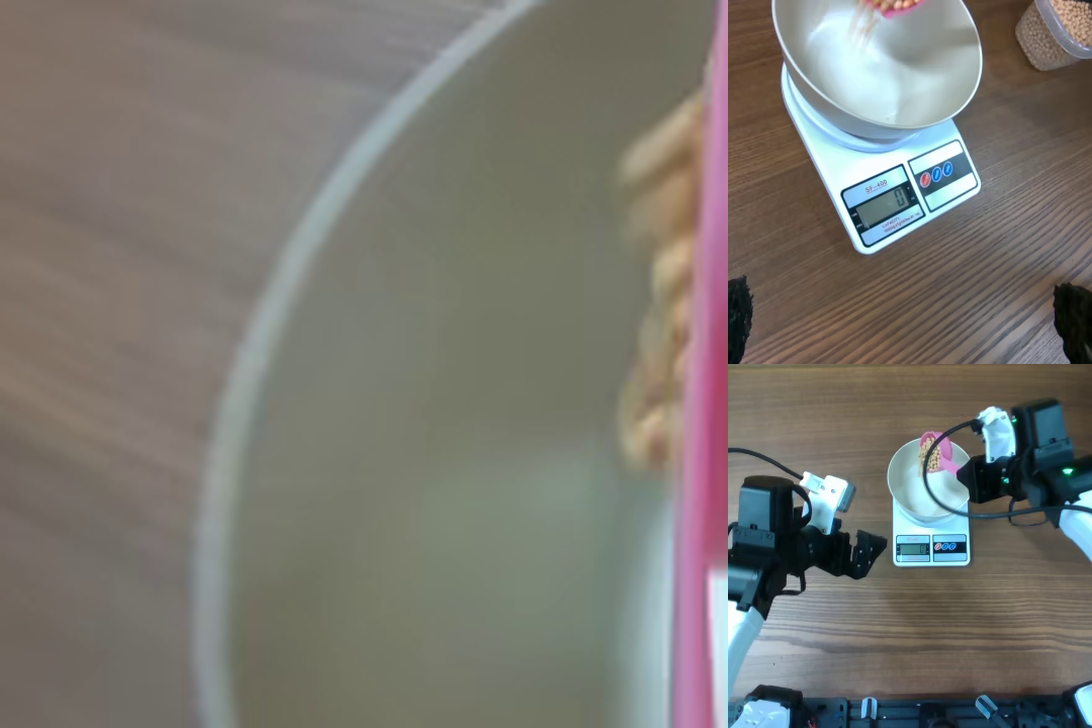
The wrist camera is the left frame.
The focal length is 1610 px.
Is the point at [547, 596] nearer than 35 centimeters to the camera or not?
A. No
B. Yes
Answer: B
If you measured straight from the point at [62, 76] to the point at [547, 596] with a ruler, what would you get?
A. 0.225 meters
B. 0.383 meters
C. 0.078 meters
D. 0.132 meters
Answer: A
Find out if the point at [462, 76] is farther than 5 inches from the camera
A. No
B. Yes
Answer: B
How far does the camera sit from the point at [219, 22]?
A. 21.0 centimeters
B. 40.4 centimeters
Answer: B
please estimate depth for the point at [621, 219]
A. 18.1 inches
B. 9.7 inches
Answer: B
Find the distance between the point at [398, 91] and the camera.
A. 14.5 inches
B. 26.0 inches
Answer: A
